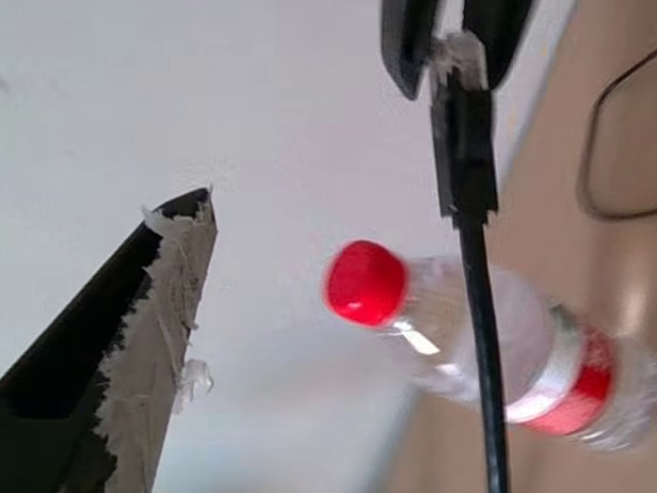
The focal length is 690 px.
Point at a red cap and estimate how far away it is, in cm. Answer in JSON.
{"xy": [365, 281], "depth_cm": 26.6}
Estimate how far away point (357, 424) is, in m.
0.504
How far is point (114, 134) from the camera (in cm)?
38.2
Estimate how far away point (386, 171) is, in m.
0.488
